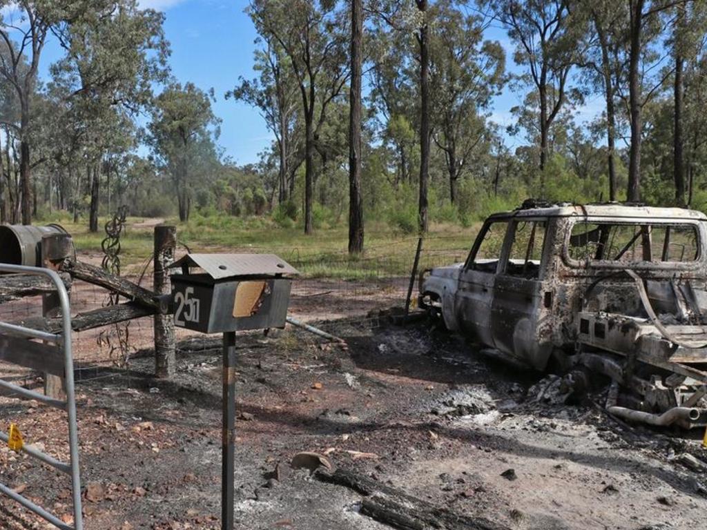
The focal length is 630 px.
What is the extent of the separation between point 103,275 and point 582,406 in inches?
160

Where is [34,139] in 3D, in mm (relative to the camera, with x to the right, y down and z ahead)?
(-15774, -6224, 30875)

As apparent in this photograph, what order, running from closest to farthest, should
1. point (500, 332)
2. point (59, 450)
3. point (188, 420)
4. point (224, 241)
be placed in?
point (59, 450)
point (188, 420)
point (500, 332)
point (224, 241)

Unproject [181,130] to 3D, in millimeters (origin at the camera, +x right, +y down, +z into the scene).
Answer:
(-15913, -12519, 57969)

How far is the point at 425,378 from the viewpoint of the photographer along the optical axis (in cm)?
684

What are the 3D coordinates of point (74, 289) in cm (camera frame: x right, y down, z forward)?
(-612, 54, 1370)

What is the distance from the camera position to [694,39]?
27.7 metres

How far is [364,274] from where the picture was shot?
16000 mm

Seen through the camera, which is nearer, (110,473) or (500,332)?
(110,473)

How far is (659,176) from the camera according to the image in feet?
113

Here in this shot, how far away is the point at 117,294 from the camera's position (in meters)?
4.85

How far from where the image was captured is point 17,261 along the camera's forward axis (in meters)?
4.43

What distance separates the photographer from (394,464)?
4258mm

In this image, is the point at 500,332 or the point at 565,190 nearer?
the point at 500,332

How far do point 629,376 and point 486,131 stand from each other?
4985 cm

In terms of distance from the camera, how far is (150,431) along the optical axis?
4.70 m

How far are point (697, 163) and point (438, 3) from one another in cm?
2287

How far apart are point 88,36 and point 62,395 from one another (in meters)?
29.7

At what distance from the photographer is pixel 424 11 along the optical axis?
88.6 feet

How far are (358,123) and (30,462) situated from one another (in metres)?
17.5

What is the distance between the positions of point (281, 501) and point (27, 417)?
7.92ft

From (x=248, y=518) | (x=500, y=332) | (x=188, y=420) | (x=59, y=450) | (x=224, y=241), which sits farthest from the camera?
(x=224, y=241)

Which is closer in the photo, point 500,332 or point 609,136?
point 500,332
